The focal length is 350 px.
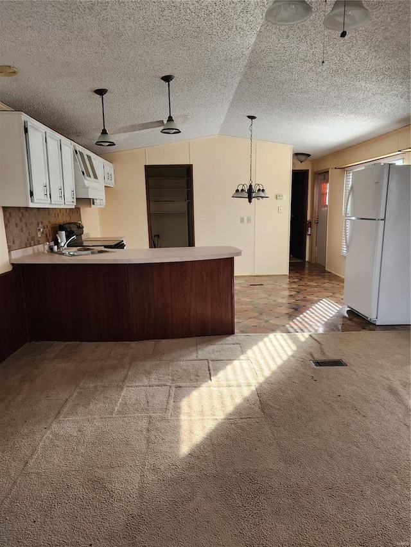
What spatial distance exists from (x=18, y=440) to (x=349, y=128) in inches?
208

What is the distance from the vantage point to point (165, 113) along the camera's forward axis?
14.8ft

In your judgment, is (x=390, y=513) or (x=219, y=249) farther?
(x=219, y=249)

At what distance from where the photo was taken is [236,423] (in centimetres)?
225

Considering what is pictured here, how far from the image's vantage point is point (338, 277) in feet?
22.4

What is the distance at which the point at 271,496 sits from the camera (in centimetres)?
168

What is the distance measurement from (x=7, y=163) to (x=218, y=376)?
2.52 metres

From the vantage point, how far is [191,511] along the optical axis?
160 centimetres

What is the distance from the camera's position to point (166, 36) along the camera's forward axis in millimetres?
2514

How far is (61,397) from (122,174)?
462cm

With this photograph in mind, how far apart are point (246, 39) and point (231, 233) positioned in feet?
13.3

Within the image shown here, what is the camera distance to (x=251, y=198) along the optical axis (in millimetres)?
5293

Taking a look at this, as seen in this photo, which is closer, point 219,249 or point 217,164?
point 219,249

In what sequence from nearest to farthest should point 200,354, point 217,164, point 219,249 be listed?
point 200,354 < point 219,249 < point 217,164

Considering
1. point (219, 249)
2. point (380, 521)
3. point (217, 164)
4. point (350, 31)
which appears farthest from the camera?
point (217, 164)

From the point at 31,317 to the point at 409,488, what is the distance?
343 cm

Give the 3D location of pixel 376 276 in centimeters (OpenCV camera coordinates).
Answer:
(192, 3, 397)

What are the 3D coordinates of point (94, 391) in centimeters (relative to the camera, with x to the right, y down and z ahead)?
(-83, 89, 266)

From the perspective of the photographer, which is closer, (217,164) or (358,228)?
(358,228)

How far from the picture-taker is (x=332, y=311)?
461cm

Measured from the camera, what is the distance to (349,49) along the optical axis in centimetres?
281

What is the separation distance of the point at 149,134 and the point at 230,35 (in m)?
2.91

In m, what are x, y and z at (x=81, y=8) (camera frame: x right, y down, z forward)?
(-0.70, -1.50, 2.00)
